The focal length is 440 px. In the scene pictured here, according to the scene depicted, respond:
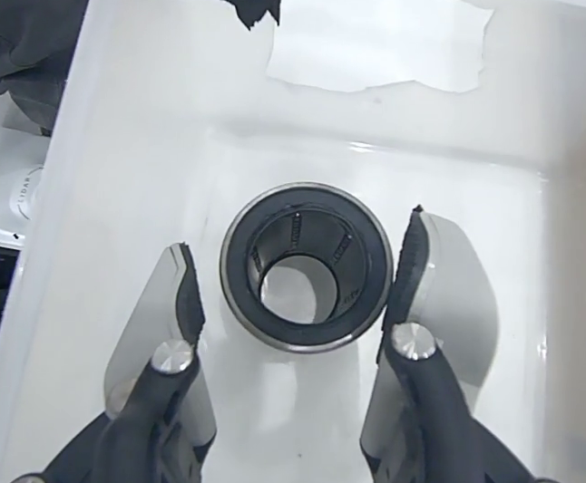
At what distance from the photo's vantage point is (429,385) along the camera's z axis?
79mm

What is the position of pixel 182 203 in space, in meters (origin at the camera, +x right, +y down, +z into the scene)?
(-0.053, -0.018, 0.204)

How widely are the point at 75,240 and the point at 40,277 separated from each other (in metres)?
0.01

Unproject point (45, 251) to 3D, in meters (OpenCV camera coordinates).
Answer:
(-0.058, 0.002, 0.102)

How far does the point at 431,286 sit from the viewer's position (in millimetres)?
98

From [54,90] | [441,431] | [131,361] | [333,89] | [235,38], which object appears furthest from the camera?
[54,90]

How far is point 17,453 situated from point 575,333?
19.9 centimetres

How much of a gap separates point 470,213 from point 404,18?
9.3 centimetres

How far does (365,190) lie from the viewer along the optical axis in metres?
0.21

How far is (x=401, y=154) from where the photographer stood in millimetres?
211

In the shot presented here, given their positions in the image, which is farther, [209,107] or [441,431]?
[209,107]

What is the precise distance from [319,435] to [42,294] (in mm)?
128

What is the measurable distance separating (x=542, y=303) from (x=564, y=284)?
0.043 ft

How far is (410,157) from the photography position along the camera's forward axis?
21.1 cm

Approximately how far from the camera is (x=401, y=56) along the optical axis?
0.17 meters

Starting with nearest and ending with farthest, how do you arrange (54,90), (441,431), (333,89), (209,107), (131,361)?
(441,431)
(131,361)
(333,89)
(209,107)
(54,90)

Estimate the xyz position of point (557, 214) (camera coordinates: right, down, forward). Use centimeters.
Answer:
(12.4, -1.3, 19.9)

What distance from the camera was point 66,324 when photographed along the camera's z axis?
116 mm

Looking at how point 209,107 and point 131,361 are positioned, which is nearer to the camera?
point 131,361

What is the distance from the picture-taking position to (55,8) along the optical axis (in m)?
0.37

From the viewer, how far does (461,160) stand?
0.21 m

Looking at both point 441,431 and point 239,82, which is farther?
point 239,82

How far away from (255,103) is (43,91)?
0.33 metres
